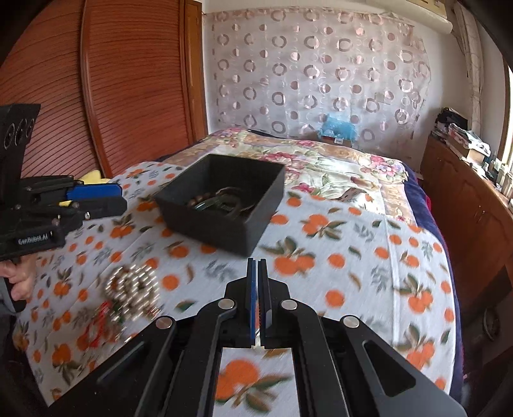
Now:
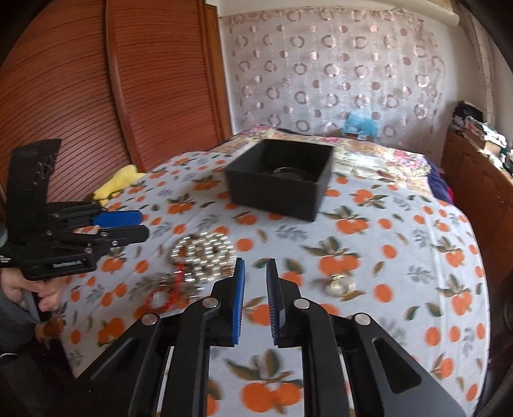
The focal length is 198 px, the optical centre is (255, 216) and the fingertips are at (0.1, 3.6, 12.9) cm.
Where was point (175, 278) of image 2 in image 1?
[105, 314]
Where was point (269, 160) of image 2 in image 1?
[215, 178]
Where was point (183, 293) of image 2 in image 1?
[110, 330]
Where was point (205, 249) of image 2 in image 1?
[132, 286]
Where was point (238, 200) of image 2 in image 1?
[172, 228]
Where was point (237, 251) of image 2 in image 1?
[161, 290]
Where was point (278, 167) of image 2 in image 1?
[222, 187]
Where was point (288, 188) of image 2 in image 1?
[215, 224]
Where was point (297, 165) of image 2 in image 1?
[243, 185]
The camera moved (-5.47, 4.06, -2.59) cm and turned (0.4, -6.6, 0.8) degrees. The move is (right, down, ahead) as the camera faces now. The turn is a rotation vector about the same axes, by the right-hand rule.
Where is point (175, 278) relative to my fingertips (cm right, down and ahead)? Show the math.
Same point in image 1: (105, 314)
Lens distortion: too large to triangulate
Depth ≈ 19.2 cm
Right of the camera ≈ -8.6 cm
Down from the camera ≈ 6.7 cm
From the fingertips = (right, down, depth) - fingertips = (-8.6, 6.7, 19.2) - (0.1, 3.6, 12.9) = (-8.7, 3.1, 6.3) cm
If I closed now, would that point be between the fingertips? no
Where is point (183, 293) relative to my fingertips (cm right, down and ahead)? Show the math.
Same point in image 1: (110, 330)
Lens distortion: too large to triangulate
Depth ≈ 18.0 cm
Right of the camera ≈ -7.3 cm
Down from the camera ≈ 7.8 cm
From the fingertips = (right, down, depth) - fingertips = (-7.3, 7.8, 18.0) - (0.1, 3.6, 12.9) = (-7.4, 4.2, 5.1) cm
If I closed now, would that point be between the fingertips? no
